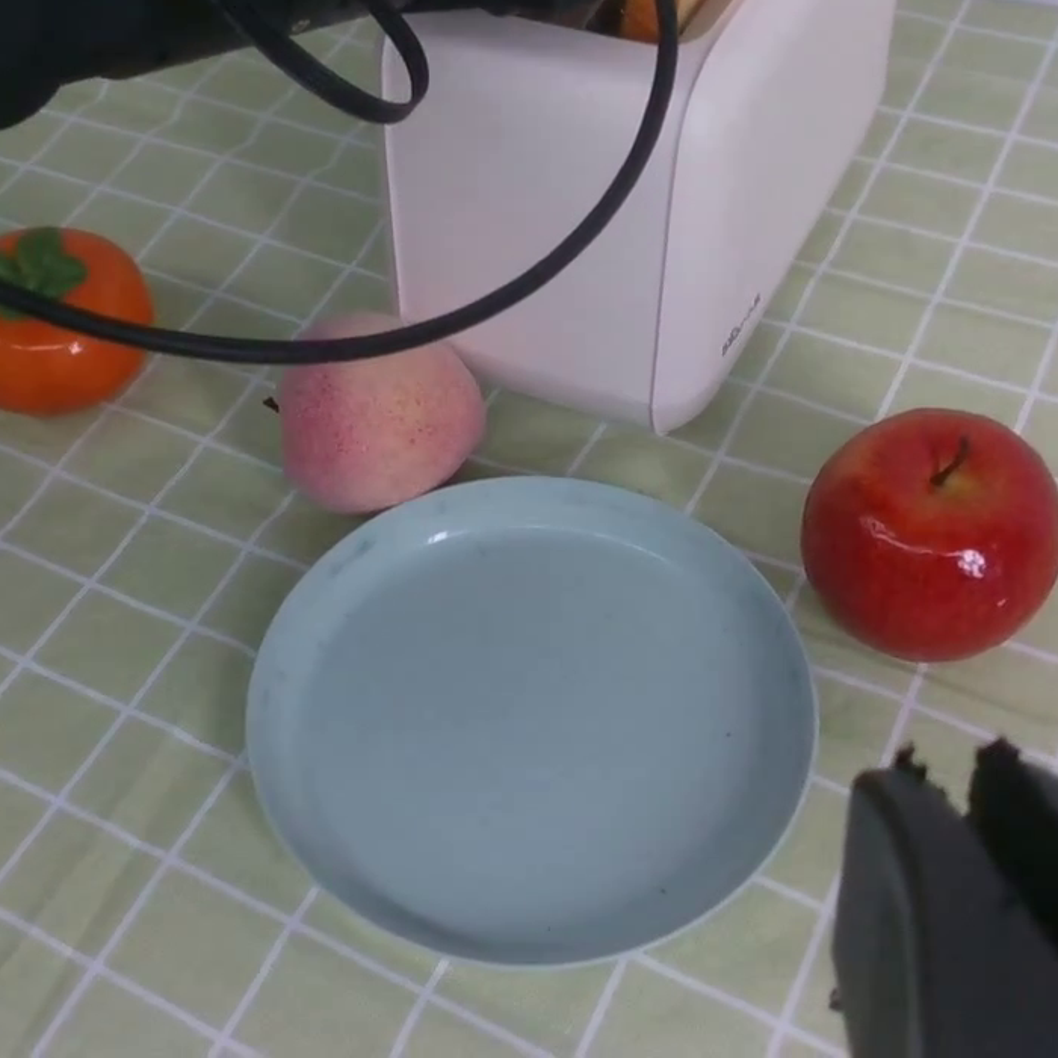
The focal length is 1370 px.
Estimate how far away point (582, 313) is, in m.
0.481
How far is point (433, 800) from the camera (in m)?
0.452
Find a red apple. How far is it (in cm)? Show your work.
Position in the image: (934, 511)
Edges: (934, 408), (934, 661)
Apparent size = 661 - 408 = 253 px
Real size ≈ 8.0 cm
Depth = focal length × real size / apparent size = 1370 × 8.0 / 253 = 43.3 cm
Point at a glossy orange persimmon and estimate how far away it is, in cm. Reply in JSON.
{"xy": [27, 368], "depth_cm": 54.5}
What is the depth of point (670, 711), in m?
0.462
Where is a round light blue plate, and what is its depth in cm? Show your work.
Position in the image: (532, 705)
Edges: (247, 722), (815, 722)
Apparent size = 815 - 247 = 568 px
Real size ≈ 18.6 cm
Depth = focal length × real size / apparent size = 1370 × 18.6 / 568 = 44.9 cm
